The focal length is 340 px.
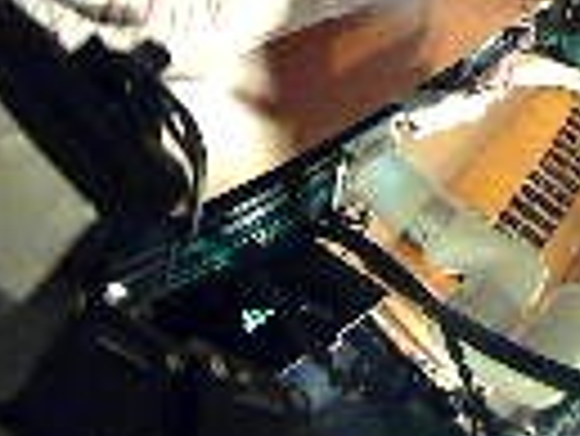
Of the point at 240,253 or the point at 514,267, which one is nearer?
the point at 514,267

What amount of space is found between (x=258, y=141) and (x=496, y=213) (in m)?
5.290

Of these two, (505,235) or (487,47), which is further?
(487,47)

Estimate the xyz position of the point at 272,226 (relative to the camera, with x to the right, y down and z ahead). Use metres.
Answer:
(-0.026, 0.013, 0.527)

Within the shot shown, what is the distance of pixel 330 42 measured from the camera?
22.3 centimetres

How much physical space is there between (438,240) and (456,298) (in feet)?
0.264

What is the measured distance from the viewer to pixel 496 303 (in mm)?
404

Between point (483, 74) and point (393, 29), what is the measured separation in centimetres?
69.5

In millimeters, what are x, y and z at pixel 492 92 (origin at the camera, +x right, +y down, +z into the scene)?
(565, -290, 828)

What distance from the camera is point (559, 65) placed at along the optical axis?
2.963 feet

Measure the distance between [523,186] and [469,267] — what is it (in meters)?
5.286

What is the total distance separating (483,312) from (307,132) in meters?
0.313

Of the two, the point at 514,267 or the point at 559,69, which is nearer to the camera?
the point at 514,267

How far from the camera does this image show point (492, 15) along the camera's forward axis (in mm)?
366

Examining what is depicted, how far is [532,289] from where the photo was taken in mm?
400

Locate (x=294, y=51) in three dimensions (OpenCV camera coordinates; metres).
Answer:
(0.004, -0.108, 0.210)

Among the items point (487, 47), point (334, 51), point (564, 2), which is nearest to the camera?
point (564, 2)

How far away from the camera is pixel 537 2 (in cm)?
46.5

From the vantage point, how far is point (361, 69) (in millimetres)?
272

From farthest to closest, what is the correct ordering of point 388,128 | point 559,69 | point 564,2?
point 559,69 → point 388,128 → point 564,2

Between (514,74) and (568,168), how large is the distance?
16.034 ft

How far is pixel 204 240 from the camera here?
17.64 inches

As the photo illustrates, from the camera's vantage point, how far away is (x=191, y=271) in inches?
19.62
